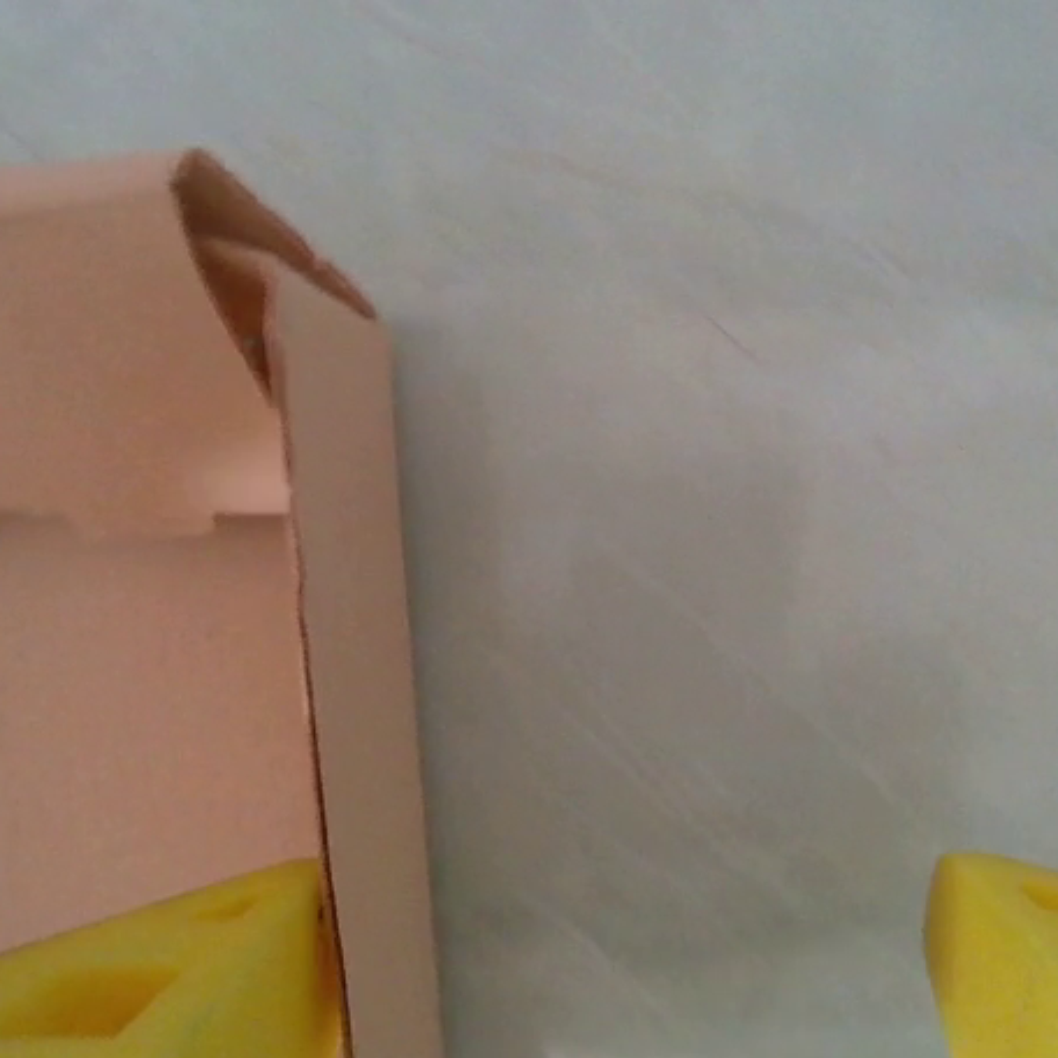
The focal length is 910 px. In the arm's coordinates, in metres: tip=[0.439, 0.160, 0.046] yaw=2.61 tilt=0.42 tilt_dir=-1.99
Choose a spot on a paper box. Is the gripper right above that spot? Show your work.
Paper box: at (151, 650)
Spot straight below the gripper: (647, 809)
Error right in the picture ≈ -0.068 m
Error up in the picture ≈ 0.021 m
Picture right, in the arm's axes = (cos(yaw), sin(yaw)) = (cos(2.61), sin(2.61)) = (-0.862, 0.507)
Picture up, in the arm's axes = (-sin(yaw), cos(yaw)) = (-0.507, -0.862)
Move = error right × picture right + error up × picture up = -0.068 × (-0.862, 0.507) + 0.021 × (-0.507, -0.862) = (0.048, -0.053) m
Target = tip + move = (0.439, 0.160) + (0.048, -0.053) = (0.487, 0.107) m
Distance to move = √(0.048² + (-0.053)²) = 0.072 m
Lined up (within 0.02 m)? 0.072 ≥ 0.02, so no
